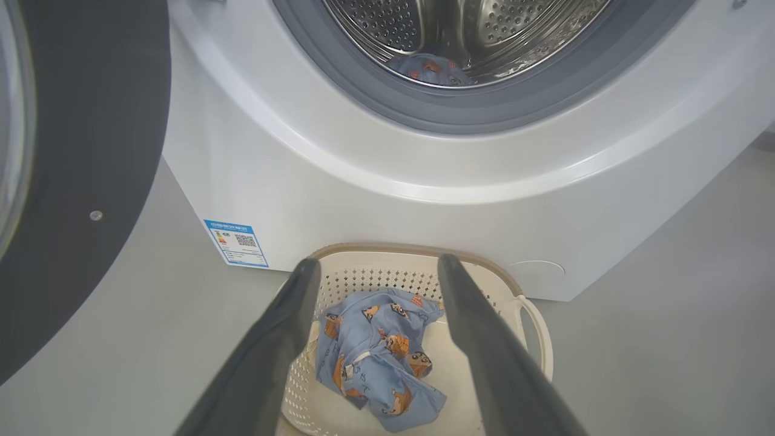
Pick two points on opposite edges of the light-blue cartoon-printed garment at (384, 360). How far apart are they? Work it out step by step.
Real span ≈ 14.2 cm
Opposite edges: (316, 362), (429, 359)
Span in pixels = √((429 - 316)² + (362 - 359)²) = 113 px
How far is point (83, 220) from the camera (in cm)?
17.8
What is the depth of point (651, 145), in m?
0.255
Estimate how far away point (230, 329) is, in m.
0.420
